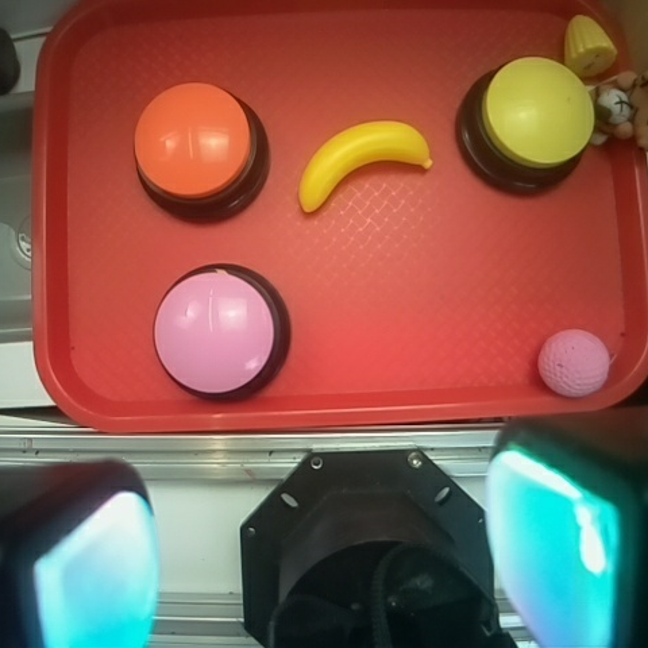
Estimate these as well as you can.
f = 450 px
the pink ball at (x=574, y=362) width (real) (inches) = 1.6
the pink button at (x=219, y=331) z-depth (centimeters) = 25.3
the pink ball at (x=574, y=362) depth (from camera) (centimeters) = 25.7
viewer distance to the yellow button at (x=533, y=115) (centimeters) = 25.6
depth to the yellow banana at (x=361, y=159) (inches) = 11.0
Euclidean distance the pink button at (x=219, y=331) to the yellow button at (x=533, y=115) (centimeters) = 22.4
